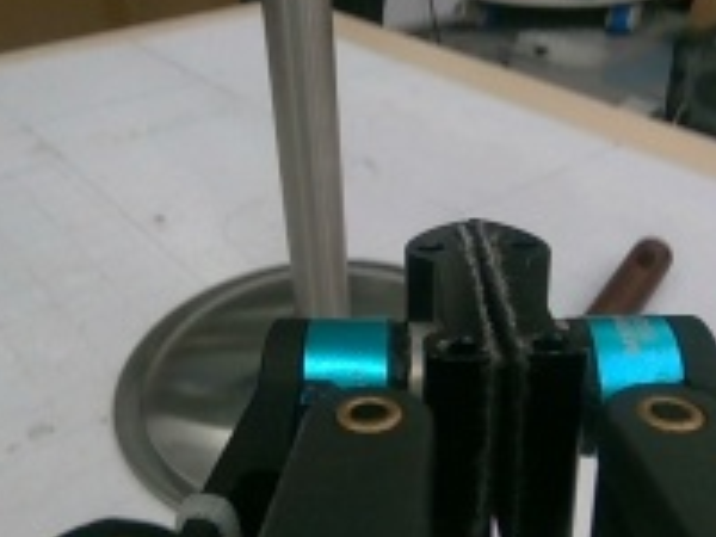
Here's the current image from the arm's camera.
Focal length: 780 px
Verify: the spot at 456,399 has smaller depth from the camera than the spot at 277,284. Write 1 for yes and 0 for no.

1

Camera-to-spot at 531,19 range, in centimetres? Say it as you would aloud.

two hundred ninety-five centimetres

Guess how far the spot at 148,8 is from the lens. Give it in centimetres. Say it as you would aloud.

one hundred ninety-six centimetres

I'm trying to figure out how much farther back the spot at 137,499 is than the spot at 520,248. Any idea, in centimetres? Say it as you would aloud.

fourteen centimetres

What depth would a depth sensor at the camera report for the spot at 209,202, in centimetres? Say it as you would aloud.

forty centimetres

